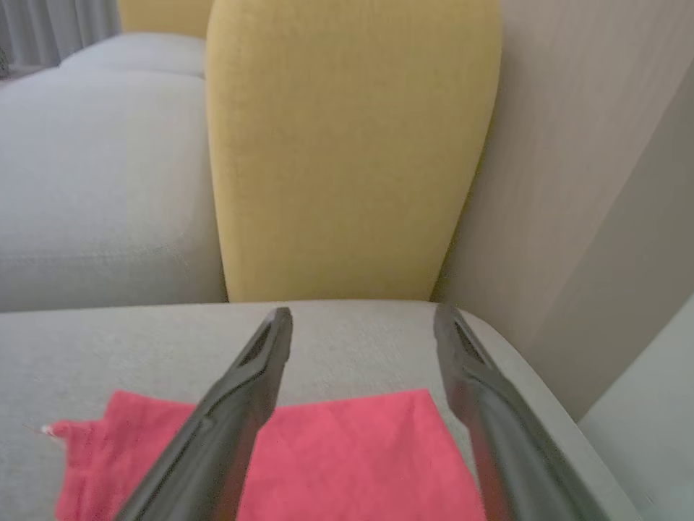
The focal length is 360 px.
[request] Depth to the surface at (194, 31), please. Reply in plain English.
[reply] 224.1 centimetres from the camera.
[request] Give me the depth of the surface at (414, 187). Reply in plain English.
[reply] I'd say 41.1 centimetres.
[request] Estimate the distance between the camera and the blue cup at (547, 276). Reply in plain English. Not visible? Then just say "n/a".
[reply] n/a
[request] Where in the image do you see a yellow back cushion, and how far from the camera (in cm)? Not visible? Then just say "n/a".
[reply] (350, 145), 36.5 centimetres
